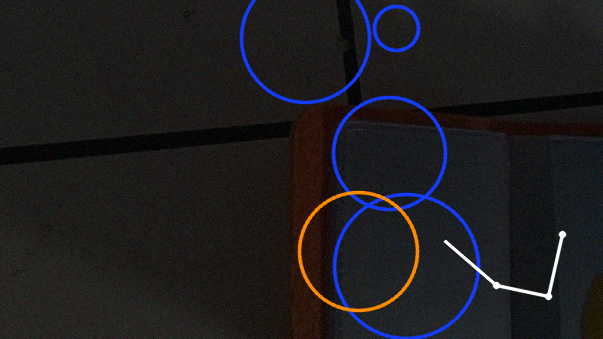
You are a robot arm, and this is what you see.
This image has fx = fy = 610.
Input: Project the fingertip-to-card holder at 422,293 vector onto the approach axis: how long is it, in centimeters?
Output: 3.5 centimetres
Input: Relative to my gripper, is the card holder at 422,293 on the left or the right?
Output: right
